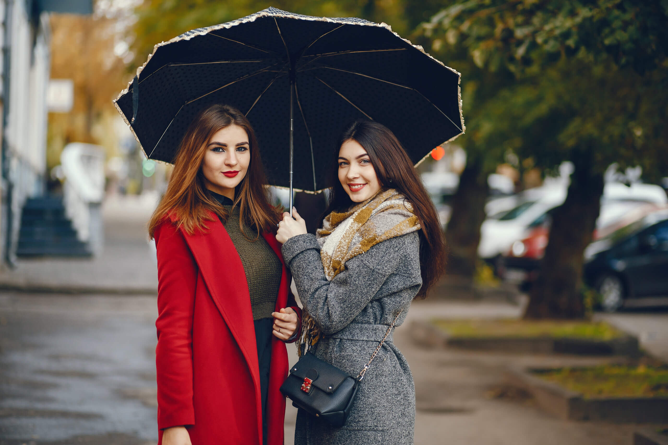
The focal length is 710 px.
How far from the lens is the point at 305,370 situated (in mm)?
2582

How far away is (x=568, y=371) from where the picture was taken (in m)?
6.71

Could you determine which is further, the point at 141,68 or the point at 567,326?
the point at 567,326

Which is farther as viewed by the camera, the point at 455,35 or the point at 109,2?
the point at 109,2

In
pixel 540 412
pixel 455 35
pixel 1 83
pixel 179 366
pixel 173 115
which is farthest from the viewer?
pixel 1 83

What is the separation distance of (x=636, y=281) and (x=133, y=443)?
9895mm

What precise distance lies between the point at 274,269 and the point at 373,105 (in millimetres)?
925

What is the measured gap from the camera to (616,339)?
841cm

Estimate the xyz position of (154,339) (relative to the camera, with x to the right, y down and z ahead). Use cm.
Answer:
(-203, 132, 800)

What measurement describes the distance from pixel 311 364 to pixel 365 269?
0.41 m

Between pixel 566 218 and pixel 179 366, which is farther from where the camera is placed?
pixel 566 218

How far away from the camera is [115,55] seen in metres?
22.5

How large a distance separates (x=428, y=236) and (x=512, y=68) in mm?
2470

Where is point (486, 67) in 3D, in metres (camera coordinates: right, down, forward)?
(1.76, -1.78, 8.12)

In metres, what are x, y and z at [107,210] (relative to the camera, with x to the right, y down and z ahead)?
(-10.29, -0.56, 32.12)

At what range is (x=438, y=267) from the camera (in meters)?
2.85

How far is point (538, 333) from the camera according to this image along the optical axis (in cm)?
862

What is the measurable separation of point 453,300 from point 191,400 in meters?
10.6

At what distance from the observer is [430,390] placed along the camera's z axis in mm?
6586

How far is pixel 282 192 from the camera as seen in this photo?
19.9 meters

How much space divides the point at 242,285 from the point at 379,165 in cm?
69

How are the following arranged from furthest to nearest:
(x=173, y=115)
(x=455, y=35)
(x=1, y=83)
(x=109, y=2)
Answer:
(x=109, y=2), (x=1, y=83), (x=455, y=35), (x=173, y=115)

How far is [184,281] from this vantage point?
253 cm
